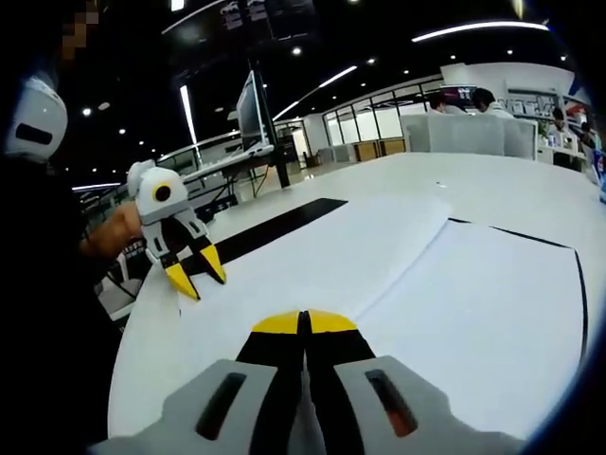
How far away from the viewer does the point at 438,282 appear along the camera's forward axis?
0.126m

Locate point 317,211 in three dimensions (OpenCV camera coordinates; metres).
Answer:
(0.025, -0.023, 0.362)

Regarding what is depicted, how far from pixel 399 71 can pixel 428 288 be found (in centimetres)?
568.1

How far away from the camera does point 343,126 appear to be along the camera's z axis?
5381 millimetres

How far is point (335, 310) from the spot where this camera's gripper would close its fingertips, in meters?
0.018

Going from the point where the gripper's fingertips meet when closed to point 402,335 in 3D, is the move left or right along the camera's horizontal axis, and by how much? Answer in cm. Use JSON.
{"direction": "right", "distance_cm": 5.0}

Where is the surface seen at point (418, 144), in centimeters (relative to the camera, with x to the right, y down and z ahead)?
(70.1, -49.2, 101.4)

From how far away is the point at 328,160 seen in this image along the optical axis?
566.6 cm

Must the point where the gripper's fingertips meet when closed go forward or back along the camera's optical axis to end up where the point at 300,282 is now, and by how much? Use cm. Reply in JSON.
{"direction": "forward", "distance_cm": 5.3}

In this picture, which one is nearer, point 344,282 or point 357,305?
point 357,305

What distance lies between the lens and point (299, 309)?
148 mm

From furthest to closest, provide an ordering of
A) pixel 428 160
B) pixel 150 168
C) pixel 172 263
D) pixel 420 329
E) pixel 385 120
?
pixel 385 120 > pixel 428 160 > pixel 150 168 > pixel 172 263 > pixel 420 329

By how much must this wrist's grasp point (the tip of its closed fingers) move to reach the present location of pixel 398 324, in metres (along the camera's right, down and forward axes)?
(0.050, 0.010, -0.020)

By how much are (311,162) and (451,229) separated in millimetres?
5588

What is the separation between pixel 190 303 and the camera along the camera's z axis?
0.588 ft

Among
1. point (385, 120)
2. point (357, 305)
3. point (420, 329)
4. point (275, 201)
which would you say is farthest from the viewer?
point (385, 120)

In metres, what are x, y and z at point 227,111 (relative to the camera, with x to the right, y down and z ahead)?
(-2.023, -2.999, 4.408)

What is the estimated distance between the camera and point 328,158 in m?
5.652

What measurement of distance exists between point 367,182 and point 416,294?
0.412 m

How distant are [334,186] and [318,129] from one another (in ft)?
18.219

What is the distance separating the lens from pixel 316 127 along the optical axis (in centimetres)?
535.2

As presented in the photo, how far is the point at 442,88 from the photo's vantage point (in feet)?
5.804

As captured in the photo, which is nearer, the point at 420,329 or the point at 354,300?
the point at 420,329

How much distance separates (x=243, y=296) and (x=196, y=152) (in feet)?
20.537

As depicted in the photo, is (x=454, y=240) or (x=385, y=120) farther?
(x=385, y=120)

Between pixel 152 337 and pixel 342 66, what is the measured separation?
4.954m

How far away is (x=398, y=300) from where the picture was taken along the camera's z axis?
128mm
